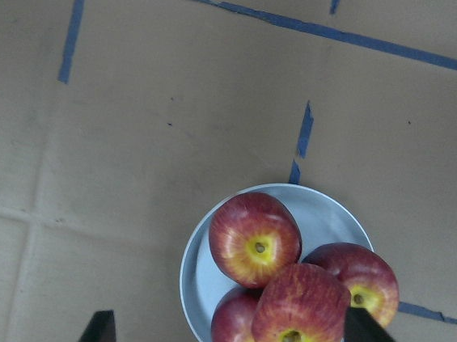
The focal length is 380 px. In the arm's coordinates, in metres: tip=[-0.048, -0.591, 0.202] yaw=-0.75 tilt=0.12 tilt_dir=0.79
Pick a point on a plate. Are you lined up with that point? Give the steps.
Plate: at (324, 221)
Spot straight below the gripper: (216, 258)
Error right in the picture ≈ 0.105 m
Error up in the picture ≈ 0.021 m
Picture right, in the arm's axes = (cos(yaw), sin(yaw)) = (cos(-0.75), sin(-0.75)) = (0.732, -0.682)
Picture up, in the arm's axes = (-sin(yaw), cos(yaw)) = (0.682, 0.732)
Move = error right × picture right + error up × picture up = 0.105 × (0.732, -0.682) + 0.021 × (0.682, 0.732) = (0.091, -0.056) m
New position = tip + move = (-0.048, -0.591) + (0.091, -0.056) = (0.043, -0.647) m
Distance to move = √(0.091² + (-0.056)²) = 0.107 m
Lined up (within 0.02 m)? 0.107 ≥ 0.02, so no
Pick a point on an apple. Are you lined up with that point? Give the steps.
Apple: at (255, 234)
Spot straight below the gripper: (216, 258)
Error right in the picture ≈ 0.030 m
Error up in the picture ≈ 0.019 m
Picture right, in the arm's axes = (cos(yaw), sin(yaw)) = (cos(-0.75), sin(-0.75)) = (0.732, -0.682)
Picture up, in the arm's axes = (-sin(yaw), cos(yaw)) = (0.682, 0.732)
Move = error right × picture right + error up × picture up = 0.030 × (0.732, -0.682) + 0.019 × (0.682, 0.732) = (0.035, -0.007) m
New position = tip + move = (-0.048, -0.591) + (0.035, -0.007) = (-0.013, -0.598) m
Distance to move = √(0.035² + (-0.007)²) = 0.036 m
Lined up (within 0.02 m)? 0.036 ≥ 0.02, so no
